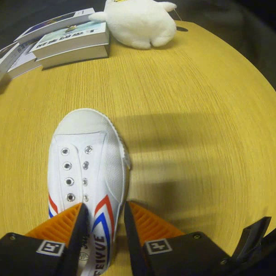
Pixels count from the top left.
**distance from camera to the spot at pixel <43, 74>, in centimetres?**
26.6

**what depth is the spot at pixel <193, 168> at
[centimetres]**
18.0

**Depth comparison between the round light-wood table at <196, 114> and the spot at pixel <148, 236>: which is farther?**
round light-wood table at <196, 114>

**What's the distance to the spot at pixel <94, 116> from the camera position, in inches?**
6.7

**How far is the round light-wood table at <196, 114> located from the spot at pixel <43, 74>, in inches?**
12.8

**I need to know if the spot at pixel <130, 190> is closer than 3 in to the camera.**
no

